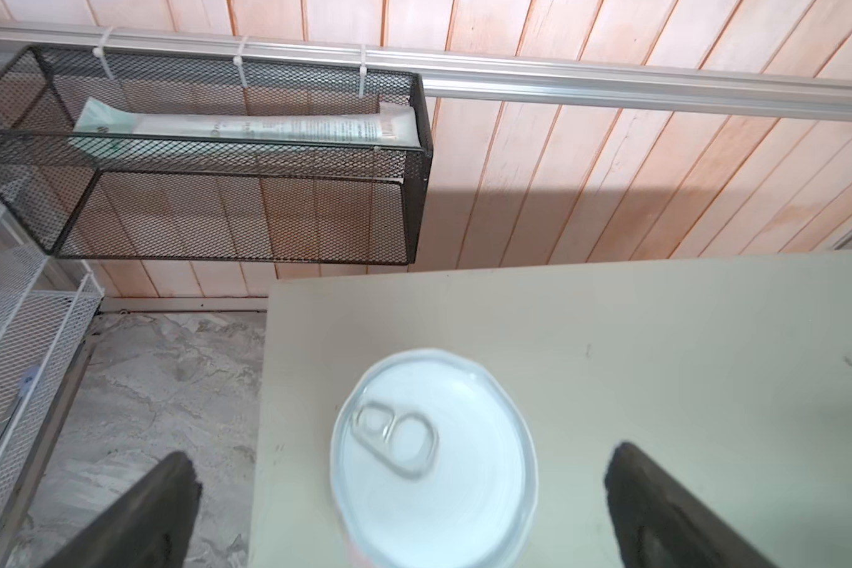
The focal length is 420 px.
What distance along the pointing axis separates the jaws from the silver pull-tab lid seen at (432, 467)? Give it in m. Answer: approximately 0.038 metres
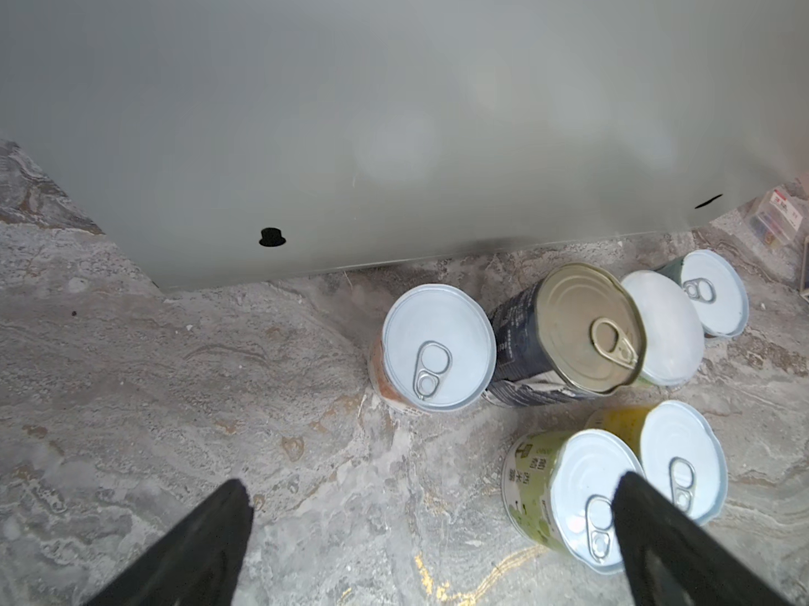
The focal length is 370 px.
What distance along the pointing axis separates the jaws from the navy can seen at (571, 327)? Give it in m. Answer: approximately 0.116 metres
